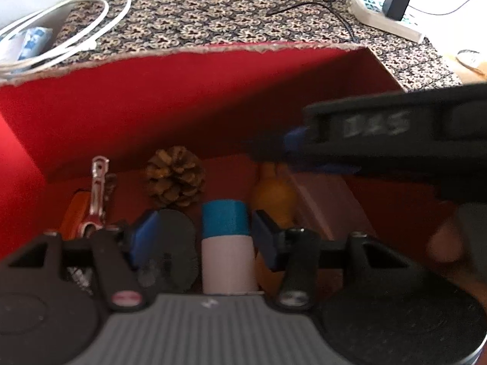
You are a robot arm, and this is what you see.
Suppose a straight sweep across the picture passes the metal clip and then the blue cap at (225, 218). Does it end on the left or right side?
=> Right
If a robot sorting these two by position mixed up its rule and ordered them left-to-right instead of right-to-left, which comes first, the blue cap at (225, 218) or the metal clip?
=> The metal clip
